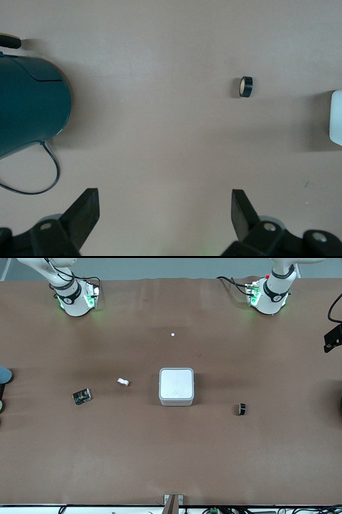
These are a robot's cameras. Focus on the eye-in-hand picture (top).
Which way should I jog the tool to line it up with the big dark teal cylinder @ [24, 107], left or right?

Left, I think.

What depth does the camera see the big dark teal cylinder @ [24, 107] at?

17.2 inches from the camera.

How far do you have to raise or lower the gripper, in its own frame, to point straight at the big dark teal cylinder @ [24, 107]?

Should be 2.3 inches up.

